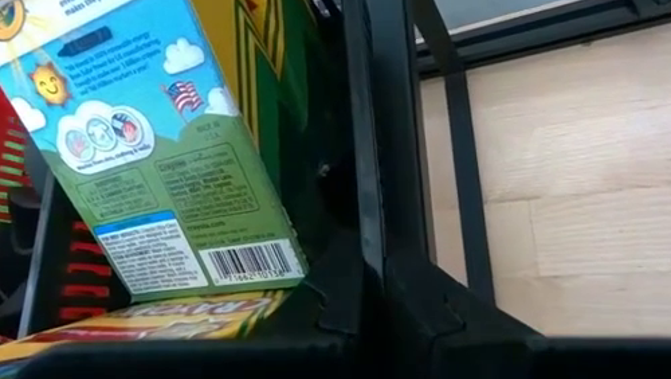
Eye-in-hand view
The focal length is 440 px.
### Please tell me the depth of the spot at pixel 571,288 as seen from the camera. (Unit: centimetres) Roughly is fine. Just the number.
25

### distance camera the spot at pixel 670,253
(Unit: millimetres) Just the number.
239

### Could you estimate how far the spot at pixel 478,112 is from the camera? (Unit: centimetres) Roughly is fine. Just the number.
30

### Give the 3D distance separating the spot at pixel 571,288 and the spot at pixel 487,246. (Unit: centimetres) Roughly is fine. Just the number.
5

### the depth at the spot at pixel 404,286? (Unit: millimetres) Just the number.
75

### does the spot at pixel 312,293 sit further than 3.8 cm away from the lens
yes

